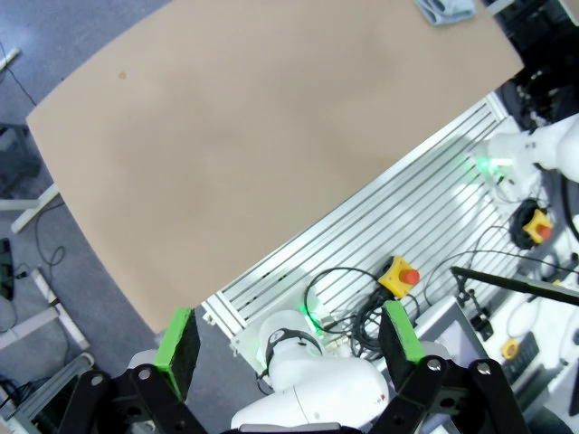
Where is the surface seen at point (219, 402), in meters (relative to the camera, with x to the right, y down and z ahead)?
(-0.365, 0.955, 1.562)

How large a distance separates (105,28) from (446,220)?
1874 mm

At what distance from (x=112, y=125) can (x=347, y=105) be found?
1.632ft

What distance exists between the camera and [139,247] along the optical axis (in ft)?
2.038

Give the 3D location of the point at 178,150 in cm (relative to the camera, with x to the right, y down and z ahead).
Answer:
(-21.7, -14.8, 62.1)

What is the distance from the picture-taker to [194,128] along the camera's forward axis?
622mm

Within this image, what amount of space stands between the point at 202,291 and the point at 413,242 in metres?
0.547

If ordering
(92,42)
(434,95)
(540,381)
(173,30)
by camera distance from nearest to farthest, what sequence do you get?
(173,30), (434,95), (540,381), (92,42)

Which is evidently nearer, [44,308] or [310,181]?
[310,181]

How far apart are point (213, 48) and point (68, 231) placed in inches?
52.26

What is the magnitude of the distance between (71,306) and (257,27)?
1.603 m

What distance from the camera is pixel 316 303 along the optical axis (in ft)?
2.624

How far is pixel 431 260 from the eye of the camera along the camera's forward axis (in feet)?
2.744

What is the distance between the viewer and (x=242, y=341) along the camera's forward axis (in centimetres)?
78.2

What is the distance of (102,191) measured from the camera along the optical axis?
607mm

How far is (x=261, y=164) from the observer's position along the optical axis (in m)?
0.639

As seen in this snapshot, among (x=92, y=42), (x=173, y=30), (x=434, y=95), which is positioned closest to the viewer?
(x=173, y=30)

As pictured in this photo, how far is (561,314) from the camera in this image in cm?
85.2

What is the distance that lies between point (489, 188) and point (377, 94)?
47.7 centimetres

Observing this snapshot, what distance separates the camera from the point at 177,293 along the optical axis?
0.633 m

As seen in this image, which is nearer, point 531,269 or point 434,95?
point 434,95

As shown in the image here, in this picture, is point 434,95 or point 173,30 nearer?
point 173,30

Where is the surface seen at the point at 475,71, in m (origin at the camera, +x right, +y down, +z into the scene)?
(0.481, -0.391, 0.681)
